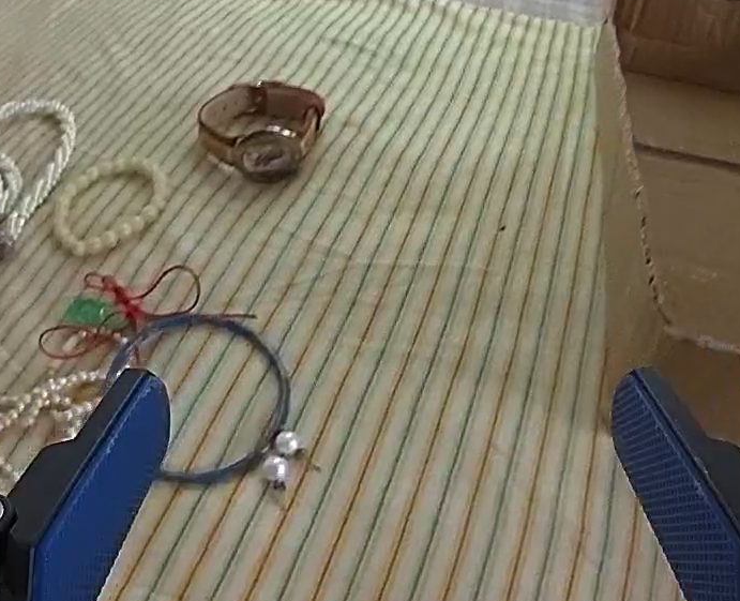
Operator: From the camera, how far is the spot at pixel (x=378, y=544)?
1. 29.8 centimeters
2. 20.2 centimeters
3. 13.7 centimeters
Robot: 2
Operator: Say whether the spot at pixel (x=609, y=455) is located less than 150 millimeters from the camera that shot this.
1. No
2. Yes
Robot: 1
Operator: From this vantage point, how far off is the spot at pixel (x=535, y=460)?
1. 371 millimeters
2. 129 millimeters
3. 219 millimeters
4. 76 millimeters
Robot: 3
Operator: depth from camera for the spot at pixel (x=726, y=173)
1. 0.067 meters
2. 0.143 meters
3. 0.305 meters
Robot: 3
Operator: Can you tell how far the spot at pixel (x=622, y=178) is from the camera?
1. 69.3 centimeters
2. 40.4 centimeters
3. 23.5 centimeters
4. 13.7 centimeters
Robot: 3
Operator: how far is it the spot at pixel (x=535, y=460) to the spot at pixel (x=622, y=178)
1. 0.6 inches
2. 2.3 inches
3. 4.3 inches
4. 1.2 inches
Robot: 3
